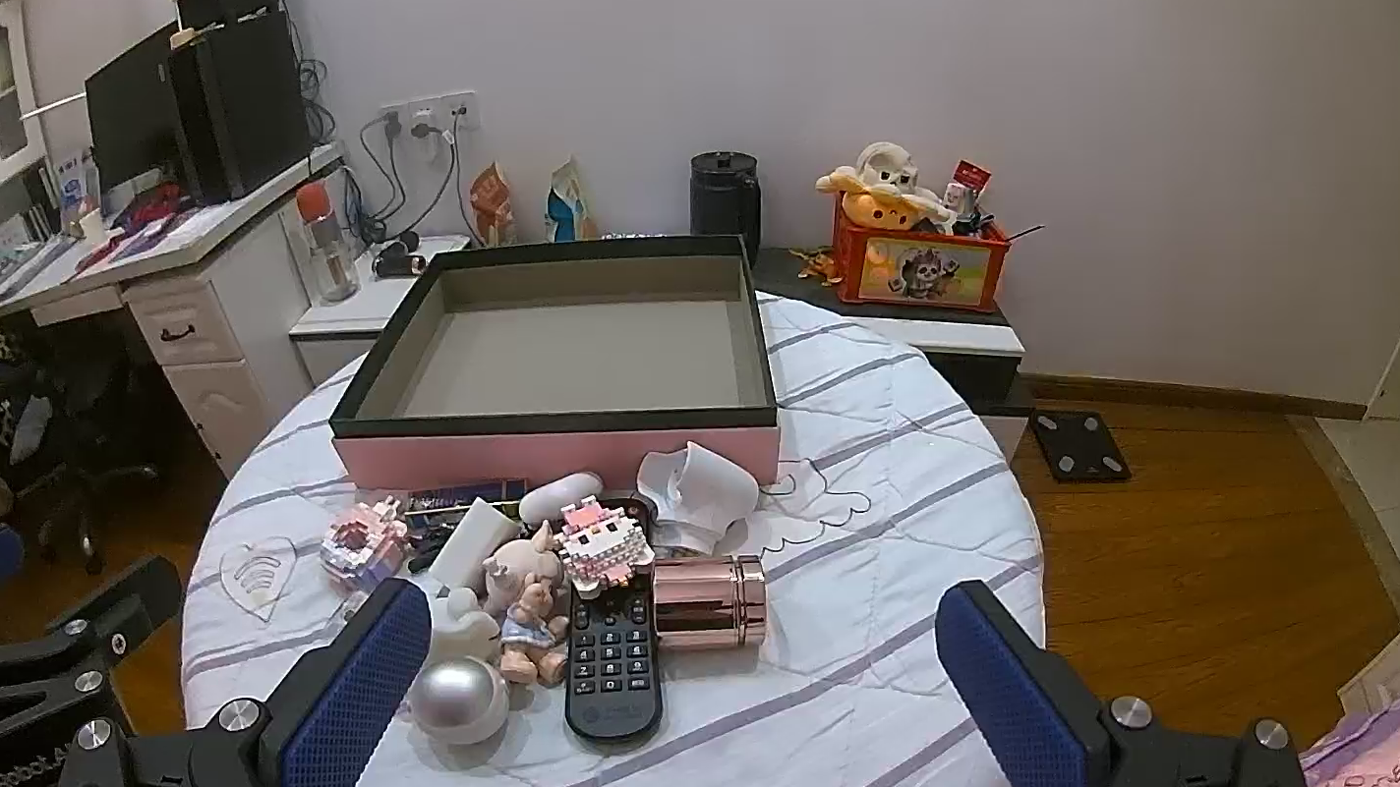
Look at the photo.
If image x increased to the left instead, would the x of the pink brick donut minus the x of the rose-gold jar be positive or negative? positive
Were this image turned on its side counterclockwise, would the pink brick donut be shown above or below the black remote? below
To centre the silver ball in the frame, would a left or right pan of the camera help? left
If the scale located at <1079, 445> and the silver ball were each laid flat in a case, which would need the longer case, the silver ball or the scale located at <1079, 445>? the scale
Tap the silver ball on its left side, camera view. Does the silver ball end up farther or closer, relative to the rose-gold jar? closer
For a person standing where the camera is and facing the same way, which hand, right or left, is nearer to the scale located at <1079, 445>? right
